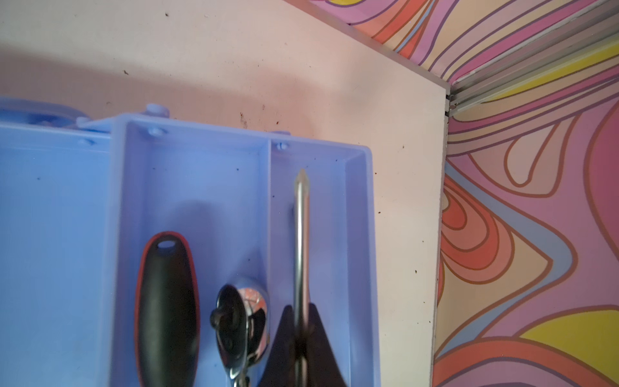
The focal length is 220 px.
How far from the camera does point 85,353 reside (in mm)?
114

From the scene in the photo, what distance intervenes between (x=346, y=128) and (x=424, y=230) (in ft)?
0.58

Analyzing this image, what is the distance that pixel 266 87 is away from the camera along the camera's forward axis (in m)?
0.24

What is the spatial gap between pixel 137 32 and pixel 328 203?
237 millimetres

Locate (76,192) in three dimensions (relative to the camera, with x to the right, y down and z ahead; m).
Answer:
(-0.121, -0.001, 0.119)

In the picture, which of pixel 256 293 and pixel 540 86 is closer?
pixel 256 293

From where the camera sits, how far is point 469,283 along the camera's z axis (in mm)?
327

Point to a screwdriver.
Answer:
(301, 234)

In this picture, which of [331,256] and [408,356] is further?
[408,356]

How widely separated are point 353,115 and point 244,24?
0.531 ft

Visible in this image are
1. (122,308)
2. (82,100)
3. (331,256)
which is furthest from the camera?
(82,100)

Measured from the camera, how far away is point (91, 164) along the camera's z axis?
12.1cm

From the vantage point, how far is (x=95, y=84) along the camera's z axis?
0.621 feet

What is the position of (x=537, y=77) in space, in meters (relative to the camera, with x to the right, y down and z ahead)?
(0.337, -0.152, 0.304)

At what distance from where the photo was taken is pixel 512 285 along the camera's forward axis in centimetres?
28.1

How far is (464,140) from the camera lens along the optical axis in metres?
0.38

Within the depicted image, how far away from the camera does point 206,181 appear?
0.362 ft
